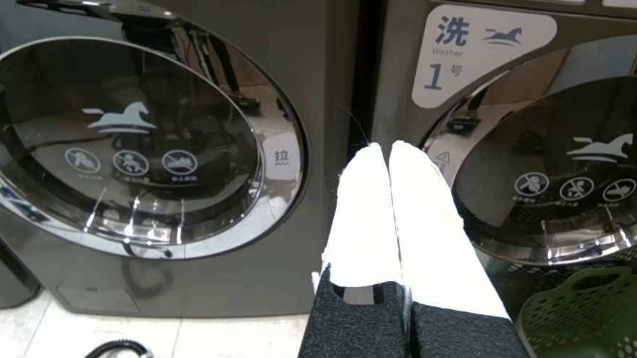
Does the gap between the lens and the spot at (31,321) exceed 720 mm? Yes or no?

yes

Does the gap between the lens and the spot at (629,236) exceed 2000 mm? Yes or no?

no

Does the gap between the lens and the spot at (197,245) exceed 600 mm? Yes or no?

yes

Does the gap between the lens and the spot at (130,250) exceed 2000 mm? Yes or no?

no

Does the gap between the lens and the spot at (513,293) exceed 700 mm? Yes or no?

yes

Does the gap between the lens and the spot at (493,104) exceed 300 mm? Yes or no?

yes

